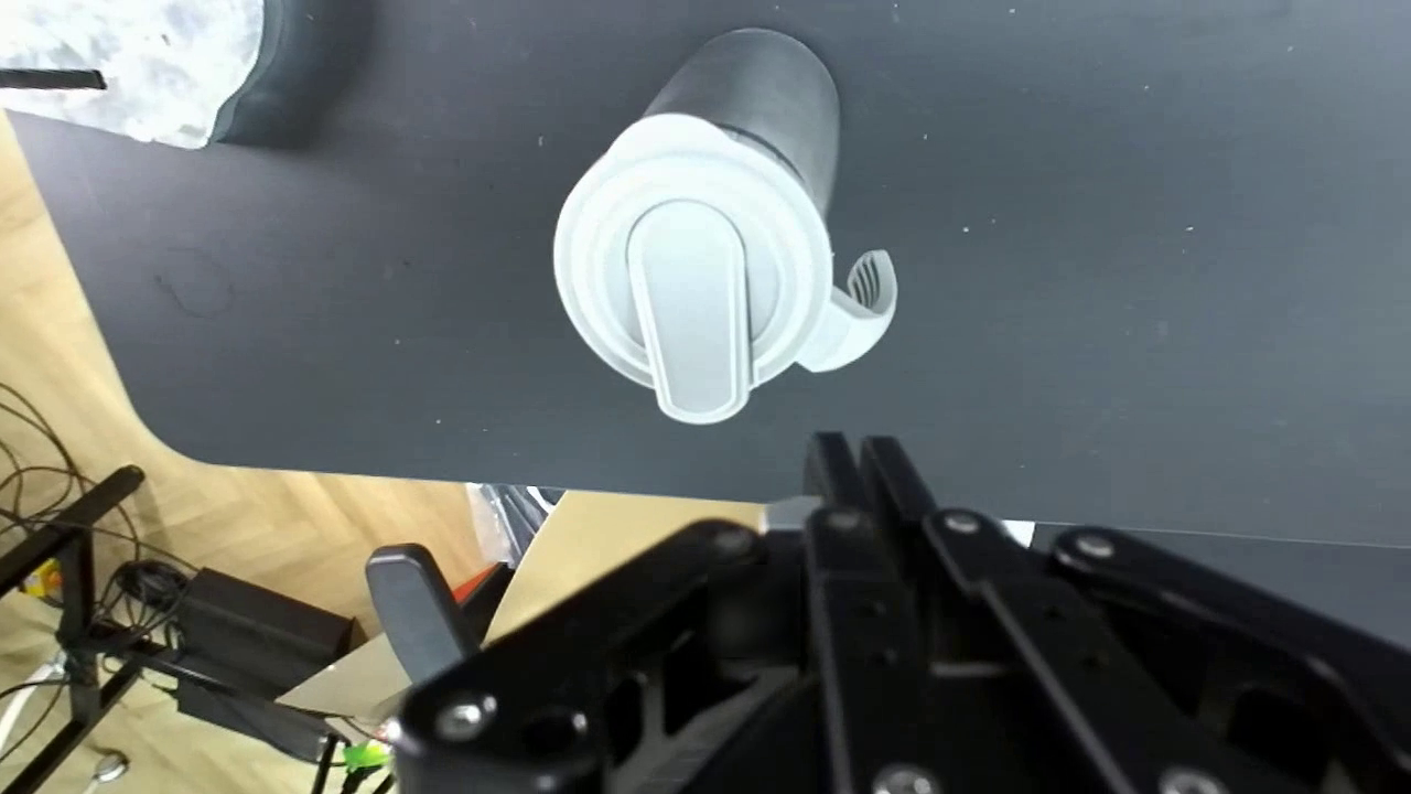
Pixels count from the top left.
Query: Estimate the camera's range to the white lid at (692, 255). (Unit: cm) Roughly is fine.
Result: 24 cm
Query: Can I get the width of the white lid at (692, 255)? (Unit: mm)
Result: 87 mm
